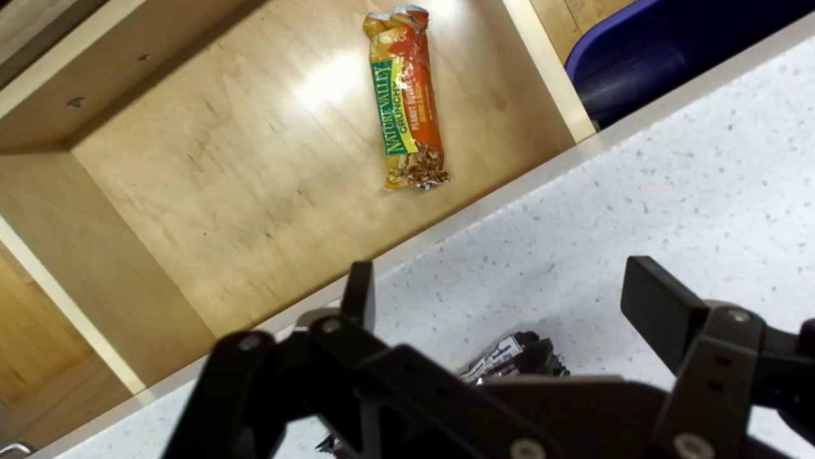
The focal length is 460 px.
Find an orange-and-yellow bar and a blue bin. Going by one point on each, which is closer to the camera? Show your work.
Orange-and-yellow bar: pixel (411, 96), depth: about 32.7 cm
Blue bin: pixel (624, 76), depth: about 91.9 cm
Compare the depths: 32.7 < 91.9
Closer to the camera: orange-and-yellow bar
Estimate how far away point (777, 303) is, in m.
0.217
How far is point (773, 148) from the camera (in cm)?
19.8
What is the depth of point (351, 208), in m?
0.382
